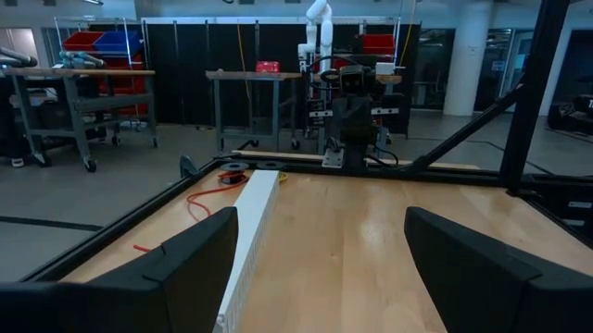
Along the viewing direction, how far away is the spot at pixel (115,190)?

The depth is 2.429 meters.

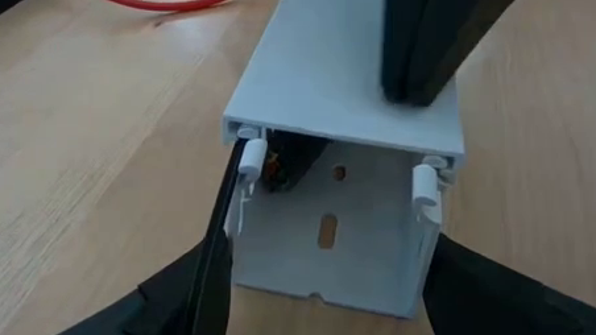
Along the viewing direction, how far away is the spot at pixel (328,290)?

The depth is 0.117 meters.

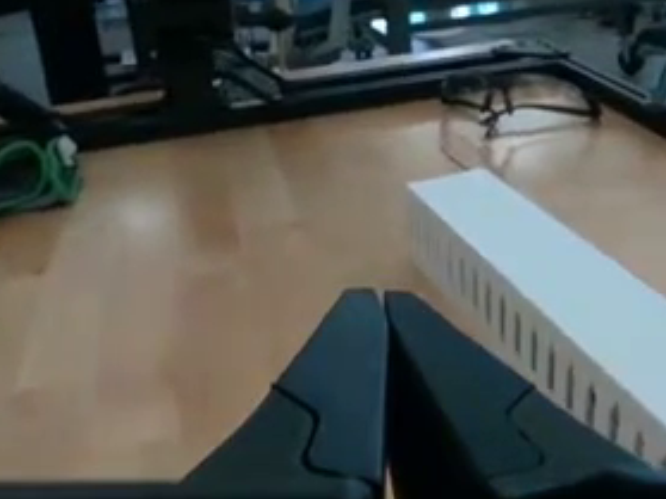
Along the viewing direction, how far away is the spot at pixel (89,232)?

The depth is 0.563 meters.

